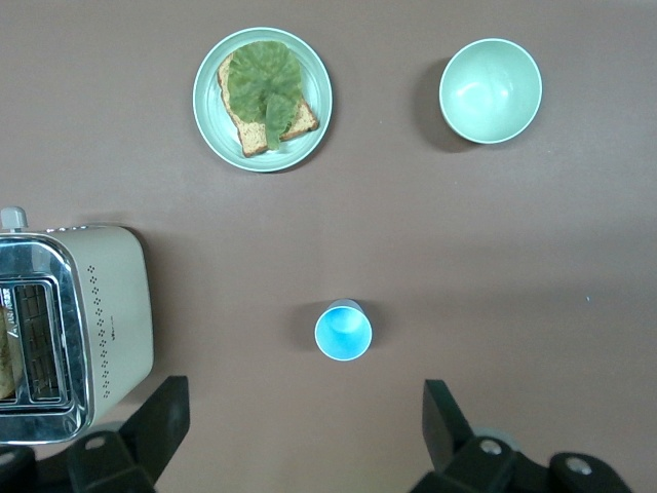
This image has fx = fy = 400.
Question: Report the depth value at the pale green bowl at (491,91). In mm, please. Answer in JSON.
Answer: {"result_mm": 560}

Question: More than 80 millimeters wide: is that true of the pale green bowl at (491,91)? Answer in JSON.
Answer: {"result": true}

